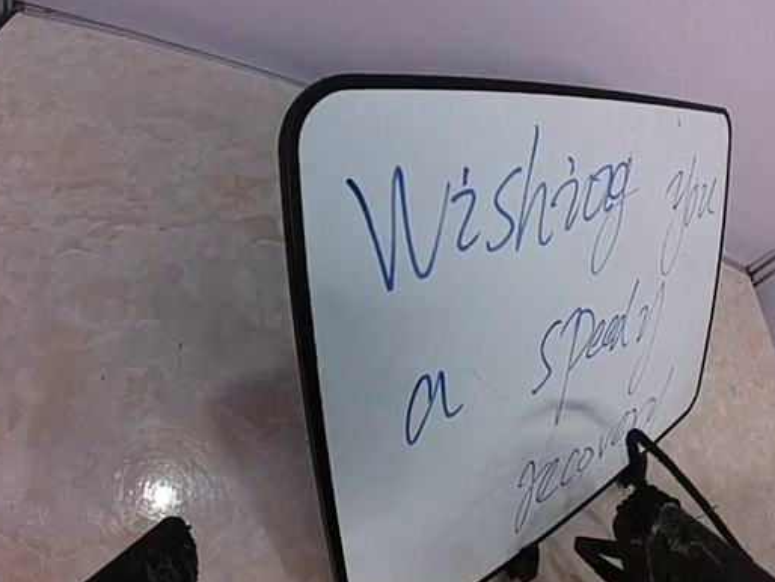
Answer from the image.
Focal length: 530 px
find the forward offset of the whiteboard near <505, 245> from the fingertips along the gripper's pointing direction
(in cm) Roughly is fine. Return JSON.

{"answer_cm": 16}

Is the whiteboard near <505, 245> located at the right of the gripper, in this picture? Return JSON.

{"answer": true}

